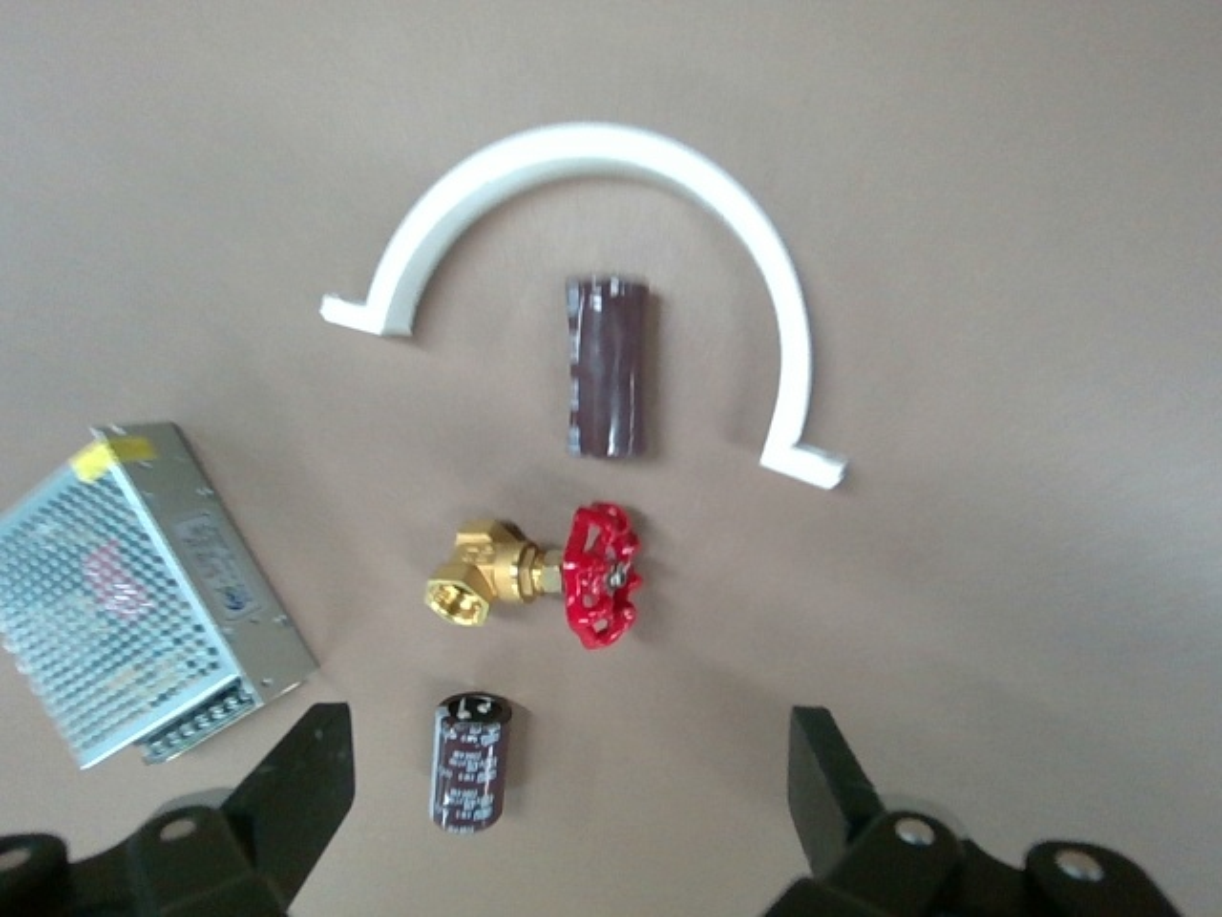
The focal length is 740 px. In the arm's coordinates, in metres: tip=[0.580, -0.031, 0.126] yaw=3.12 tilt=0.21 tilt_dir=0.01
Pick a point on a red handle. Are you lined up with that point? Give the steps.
Red handle: pixel (575, 575)
Where the gripper would land: (660, 594)
Error right in the picture ≈ -0.020 m
Error up in the picture ≈ 0.019 m
Picture right, in the arm's axes = (cos(yaw), sin(yaw)) = (cos(3.12), sin(3.12)) = (-1.000, 0.022)
Picture up, in the arm's axes = (-sin(yaw), cos(yaw)) = (-0.022, -1.000)
Move = error right × picture right + error up × picture up = -0.020 × (-1.000, 0.022) + 0.019 × (-0.022, -1.000) = (0.020, -0.019) m
Target = tip + move = (0.580, -0.031) + (0.020, -0.019) = (0.600, -0.050) m
Distance to move = √(0.020² + (-0.019)²) = 0.028 m
Lined up (within 0.02 m)? 0.028 ≥ 0.02, so no
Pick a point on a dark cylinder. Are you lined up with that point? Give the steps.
Dark cylinder: pixel (608, 369)
Where the gripper would land: (660, 594)
Error right in the picture ≈ -0.013 m
Error up in the picture ≈ 0.086 m
Picture right, in the arm's axes = (cos(yaw), sin(yaw)) = (cos(3.12), sin(3.12)) = (-1.000, 0.022)
Picture up, in the arm's axes = (-sin(yaw), cos(yaw)) = (-0.022, -1.000)
Move = error right × picture right + error up × picture up = -0.013 × (-1.000, 0.022) + 0.086 × (-0.022, -1.000) = (0.011, -0.086) m
Target = tip + move = (0.580, -0.031) + (0.011, -0.086) = (0.591, -0.117) m
Distance to move = √(0.011² + (-0.086)²) = 0.087 m
Lined up (within 0.02 m)? 0.087 ≥ 0.02, so no
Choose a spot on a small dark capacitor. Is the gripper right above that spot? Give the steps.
Small dark capacitor: pixel (472, 763)
Where the gripper would land: (660, 594)
Error right in the picture ≈ -0.072 m
Error up in the picture ≈ -0.065 m
Picture right, in the arm's axes = (cos(yaw), sin(yaw)) = (cos(3.12), sin(3.12)) = (-1.000, 0.022)
Picture up, in the arm's axes = (-sin(yaw), cos(yaw)) = (-0.022, -1.000)
Move = error right × picture right + error up × picture up = -0.072 × (-1.000, 0.022) + (-0.065) × (-0.022, -1.000) = (0.073, 0.063) m
Target = tip + move = (0.580, -0.031) + (0.073, 0.063) = (0.653, 0.032) m
Distance to move = √(0.073² + 0.063²) = 0.096 m
Lined up (within 0.02 m)? 0.096 ≥ 0.02, so no
